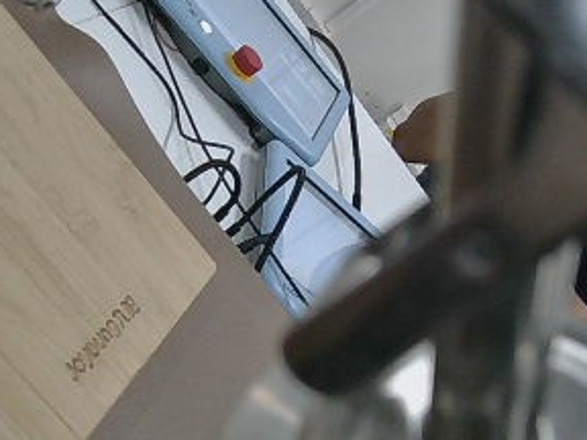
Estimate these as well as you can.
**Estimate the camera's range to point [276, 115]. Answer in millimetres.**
about 952 millimetres

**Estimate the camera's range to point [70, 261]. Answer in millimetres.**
about 454 millimetres

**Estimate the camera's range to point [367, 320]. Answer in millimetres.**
about 126 millimetres

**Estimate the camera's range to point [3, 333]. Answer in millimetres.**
about 397 millimetres

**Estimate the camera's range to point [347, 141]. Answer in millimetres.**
about 1123 millimetres

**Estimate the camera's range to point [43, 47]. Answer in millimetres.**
about 542 millimetres

